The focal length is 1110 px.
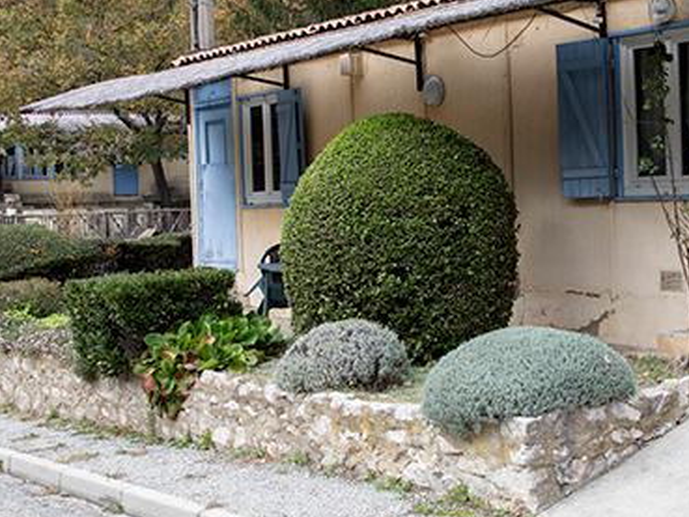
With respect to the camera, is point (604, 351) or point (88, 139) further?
point (88, 139)

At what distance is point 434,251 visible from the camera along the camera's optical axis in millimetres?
8428

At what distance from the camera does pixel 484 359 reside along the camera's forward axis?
6478mm

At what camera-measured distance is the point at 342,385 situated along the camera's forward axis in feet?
25.0

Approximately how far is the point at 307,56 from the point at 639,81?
2.97 metres

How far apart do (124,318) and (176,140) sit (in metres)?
21.2

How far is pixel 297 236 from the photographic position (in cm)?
900

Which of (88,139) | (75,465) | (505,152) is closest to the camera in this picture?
(75,465)

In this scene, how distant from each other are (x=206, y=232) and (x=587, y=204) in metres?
6.81

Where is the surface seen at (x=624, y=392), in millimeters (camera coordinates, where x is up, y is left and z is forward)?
(-787, -1636, 6371)

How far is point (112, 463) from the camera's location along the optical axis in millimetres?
8396

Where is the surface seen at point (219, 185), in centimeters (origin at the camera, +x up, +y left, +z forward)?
(96, 163, 1473)

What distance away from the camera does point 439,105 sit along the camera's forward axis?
36.3ft

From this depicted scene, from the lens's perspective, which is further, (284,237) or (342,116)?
(342,116)

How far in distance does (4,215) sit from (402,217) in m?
31.1

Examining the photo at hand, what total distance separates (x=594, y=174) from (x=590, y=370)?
3578mm

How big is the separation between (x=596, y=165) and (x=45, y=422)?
5519 millimetres

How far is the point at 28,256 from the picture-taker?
18.3 metres

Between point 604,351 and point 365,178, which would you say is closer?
point 604,351

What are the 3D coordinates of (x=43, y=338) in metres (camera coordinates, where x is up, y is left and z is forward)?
(-0.76, 2.84, 10.85)

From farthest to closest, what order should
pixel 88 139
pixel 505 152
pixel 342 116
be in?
1. pixel 88 139
2. pixel 342 116
3. pixel 505 152

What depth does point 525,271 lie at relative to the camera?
33.8 ft

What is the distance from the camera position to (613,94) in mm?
9366
